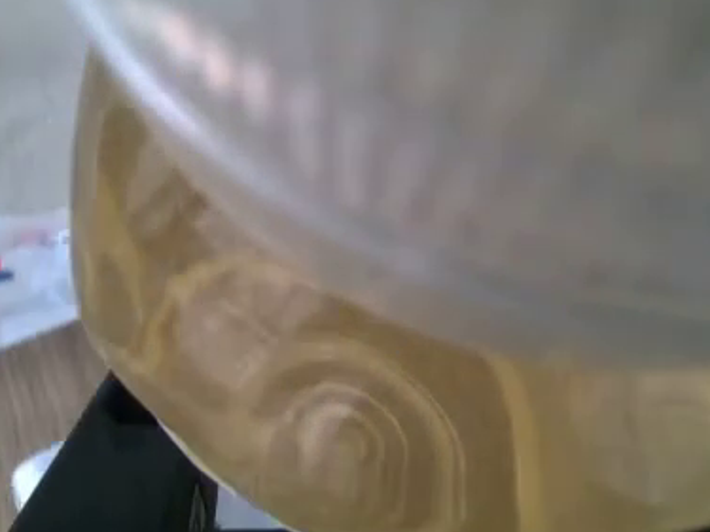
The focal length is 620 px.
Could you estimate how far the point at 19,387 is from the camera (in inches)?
9.51

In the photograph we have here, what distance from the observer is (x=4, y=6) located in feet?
1.008

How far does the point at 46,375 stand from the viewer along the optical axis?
0.248 meters

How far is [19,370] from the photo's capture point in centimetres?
24.5

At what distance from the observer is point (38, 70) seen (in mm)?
300

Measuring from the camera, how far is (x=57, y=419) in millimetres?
241

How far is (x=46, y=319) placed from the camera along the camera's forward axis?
235 millimetres

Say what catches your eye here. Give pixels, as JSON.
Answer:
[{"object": "bottle", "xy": [453, 267]}]
